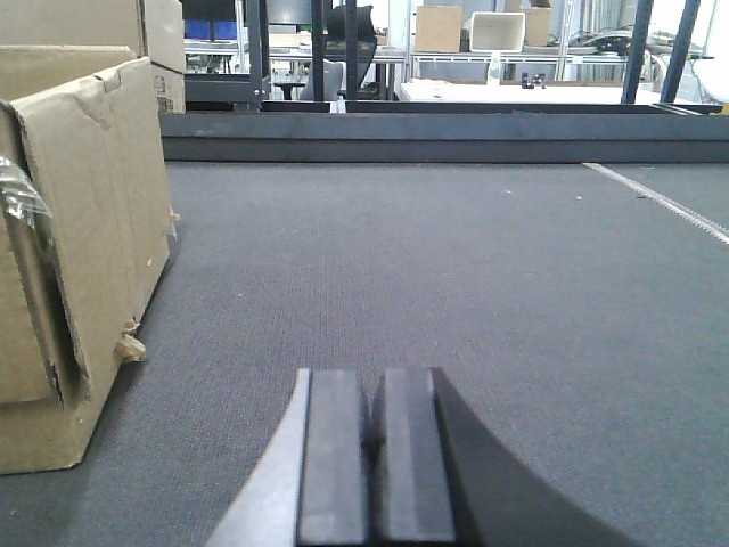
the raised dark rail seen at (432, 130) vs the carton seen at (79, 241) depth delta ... 66.0 centimetres
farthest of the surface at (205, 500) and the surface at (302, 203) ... the surface at (302, 203)
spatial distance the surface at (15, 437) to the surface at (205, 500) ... 10.5 centimetres
